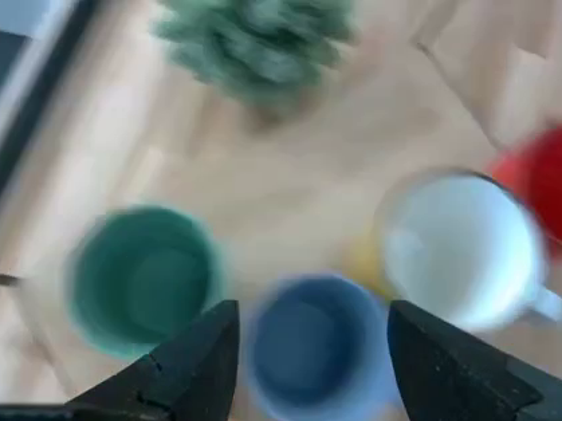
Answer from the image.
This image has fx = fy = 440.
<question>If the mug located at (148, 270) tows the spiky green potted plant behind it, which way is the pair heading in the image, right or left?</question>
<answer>left</answer>
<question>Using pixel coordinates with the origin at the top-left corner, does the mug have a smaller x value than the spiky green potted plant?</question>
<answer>yes</answer>
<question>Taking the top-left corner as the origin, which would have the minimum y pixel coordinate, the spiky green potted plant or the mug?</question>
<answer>the spiky green potted plant</answer>
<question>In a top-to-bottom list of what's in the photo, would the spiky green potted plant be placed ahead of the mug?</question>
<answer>yes</answer>
